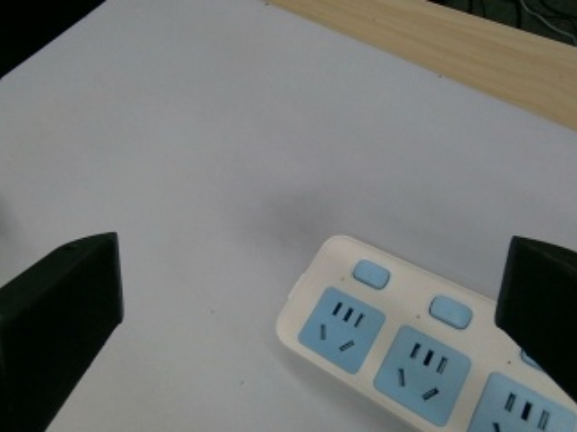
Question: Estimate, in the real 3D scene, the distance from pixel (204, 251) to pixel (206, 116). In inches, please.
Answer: 5.1 inches

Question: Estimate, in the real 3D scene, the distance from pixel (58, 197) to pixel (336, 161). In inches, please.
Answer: 9.4 inches

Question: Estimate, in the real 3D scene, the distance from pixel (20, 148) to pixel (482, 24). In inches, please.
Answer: 17.4 inches

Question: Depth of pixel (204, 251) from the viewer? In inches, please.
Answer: 10.7 inches

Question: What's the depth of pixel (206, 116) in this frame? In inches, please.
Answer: 13.2 inches

